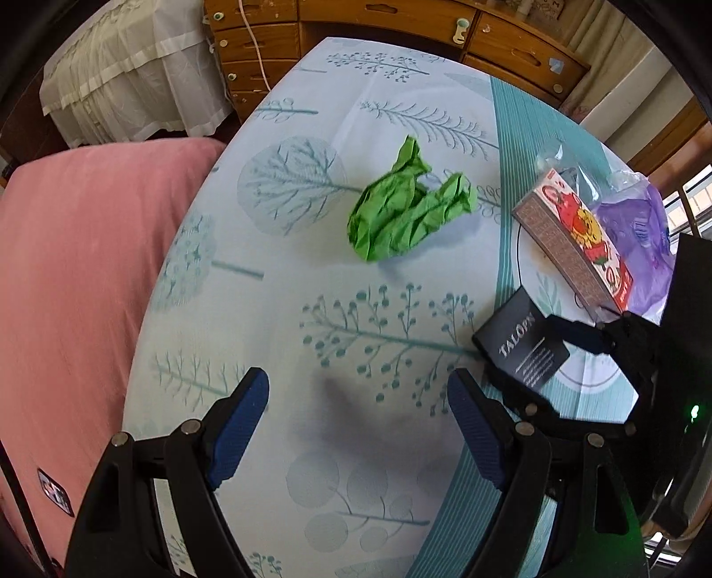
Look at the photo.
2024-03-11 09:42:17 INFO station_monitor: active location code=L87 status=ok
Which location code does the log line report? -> Location code L87
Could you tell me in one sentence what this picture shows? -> A gripper's two jaws reach over a table with a plant-patterned cover, where a crumpled green item, a small dark box, a cartoon-printed box and a purple plastic bag are lying.
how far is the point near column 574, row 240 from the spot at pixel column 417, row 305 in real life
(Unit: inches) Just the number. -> 5.5
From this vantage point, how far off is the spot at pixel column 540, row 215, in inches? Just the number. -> 6.8
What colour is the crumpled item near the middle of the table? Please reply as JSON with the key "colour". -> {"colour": "green"}
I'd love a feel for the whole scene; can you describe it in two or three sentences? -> A table covered with a pale, leaf-and-tree patterned cloth fills the middle of the view, with a crumpled green item on it and a few packages on the right. Pink fabric lies along the left side, and wooden drawers stand at the back. Black gripper parts frame the bottom and right of the picture.
